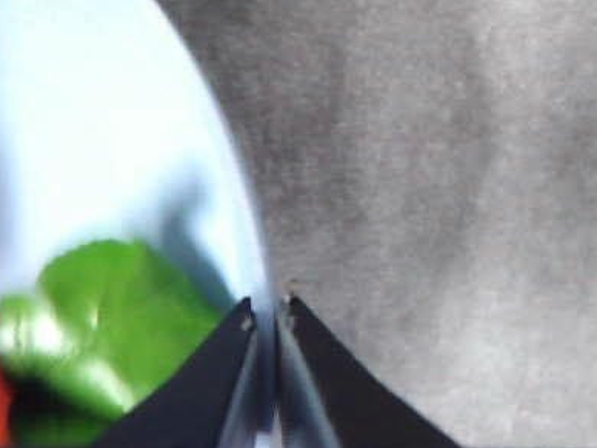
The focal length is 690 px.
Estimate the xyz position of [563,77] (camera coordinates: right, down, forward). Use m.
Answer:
(0.067, -0.037, 0.176)

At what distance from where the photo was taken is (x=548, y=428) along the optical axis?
18.0 centimetres

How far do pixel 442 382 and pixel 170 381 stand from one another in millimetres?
111

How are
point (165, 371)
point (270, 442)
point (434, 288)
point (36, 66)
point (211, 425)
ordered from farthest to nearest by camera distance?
1. point (434, 288)
2. point (36, 66)
3. point (165, 371)
4. point (270, 442)
5. point (211, 425)

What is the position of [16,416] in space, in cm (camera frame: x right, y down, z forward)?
(-6.4, 4.4, 15.9)

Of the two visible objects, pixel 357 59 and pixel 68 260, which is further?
pixel 357 59

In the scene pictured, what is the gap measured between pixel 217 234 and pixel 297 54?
8.0 cm

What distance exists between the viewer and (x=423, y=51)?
0.192m

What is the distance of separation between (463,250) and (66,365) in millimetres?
104

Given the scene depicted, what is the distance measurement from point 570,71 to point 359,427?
125mm

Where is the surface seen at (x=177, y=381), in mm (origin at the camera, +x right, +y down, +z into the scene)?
(-17, 22, 96)

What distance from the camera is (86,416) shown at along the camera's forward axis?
155mm

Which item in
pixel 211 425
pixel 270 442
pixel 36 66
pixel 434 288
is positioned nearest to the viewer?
pixel 211 425

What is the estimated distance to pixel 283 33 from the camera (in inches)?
8.31

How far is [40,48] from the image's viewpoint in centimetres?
16.5

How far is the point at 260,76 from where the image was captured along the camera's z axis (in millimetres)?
215

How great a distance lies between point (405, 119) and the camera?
0.638ft

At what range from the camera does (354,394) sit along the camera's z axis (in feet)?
0.309

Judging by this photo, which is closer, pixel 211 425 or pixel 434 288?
pixel 211 425

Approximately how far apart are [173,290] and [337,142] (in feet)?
0.238

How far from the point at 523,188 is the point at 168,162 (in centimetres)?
9.1

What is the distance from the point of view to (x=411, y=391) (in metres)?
0.195

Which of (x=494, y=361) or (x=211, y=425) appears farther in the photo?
(x=494, y=361)
